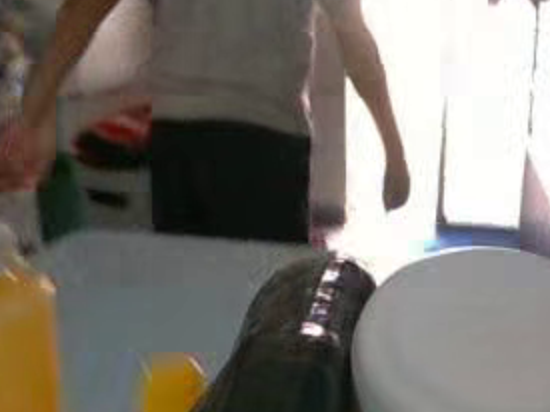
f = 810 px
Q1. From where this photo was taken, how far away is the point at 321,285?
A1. 8.0 cm

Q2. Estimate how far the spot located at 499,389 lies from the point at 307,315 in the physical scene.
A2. 1.9 cm

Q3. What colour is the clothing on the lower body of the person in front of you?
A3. Black

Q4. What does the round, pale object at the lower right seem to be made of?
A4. Probably plastic

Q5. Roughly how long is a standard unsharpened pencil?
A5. About 19 centimetres

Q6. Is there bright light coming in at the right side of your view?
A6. Yes, the right side of the view is very bright.

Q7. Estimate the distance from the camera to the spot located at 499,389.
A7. 6.5 cm

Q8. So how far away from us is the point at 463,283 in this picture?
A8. 7.9 cm

